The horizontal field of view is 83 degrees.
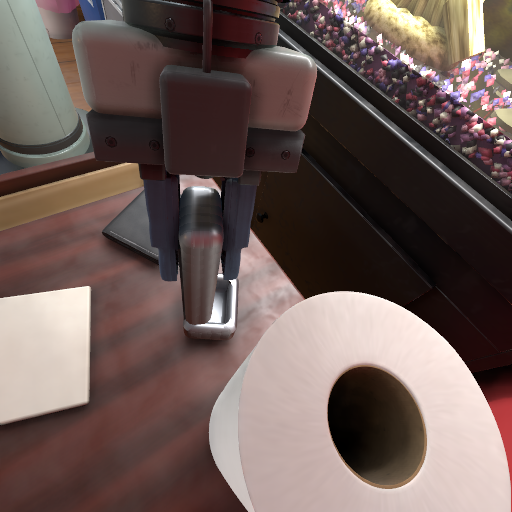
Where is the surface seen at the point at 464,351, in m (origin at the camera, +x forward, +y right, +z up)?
(0.481, 0.348, -0.160)

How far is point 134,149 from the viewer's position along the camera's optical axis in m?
0.128

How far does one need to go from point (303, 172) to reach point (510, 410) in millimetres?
498

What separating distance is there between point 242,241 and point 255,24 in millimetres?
108

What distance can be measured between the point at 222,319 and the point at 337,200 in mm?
335

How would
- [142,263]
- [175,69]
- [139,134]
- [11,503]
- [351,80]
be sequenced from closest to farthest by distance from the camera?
[175,69], [139,134], [11,503], [142,263], [351,80]

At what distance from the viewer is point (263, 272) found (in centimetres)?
40.5

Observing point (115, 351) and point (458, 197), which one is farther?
point (458, 197)

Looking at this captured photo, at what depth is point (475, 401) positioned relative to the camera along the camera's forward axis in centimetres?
12.5

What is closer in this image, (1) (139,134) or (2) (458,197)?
(1) (139,134)

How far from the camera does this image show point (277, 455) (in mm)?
101

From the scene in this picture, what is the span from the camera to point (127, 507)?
25.6 centimetres

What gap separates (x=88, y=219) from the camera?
0.397 meters

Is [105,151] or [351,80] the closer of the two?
[105,151]

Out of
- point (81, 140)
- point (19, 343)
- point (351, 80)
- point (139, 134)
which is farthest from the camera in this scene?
point (81, 140)

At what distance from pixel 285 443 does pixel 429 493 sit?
55 millimetres

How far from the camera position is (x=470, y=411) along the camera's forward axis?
0.402 feet

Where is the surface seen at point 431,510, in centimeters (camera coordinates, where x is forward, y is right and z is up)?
(10.2, 6.2, -9.0)

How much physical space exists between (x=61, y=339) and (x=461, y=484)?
0.348 meters

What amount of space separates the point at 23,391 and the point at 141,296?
140mm

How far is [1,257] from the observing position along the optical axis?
0.349 m

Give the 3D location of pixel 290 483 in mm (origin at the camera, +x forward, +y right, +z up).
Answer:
(98, 12, -77)

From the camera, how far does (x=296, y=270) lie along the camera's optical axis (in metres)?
0.777
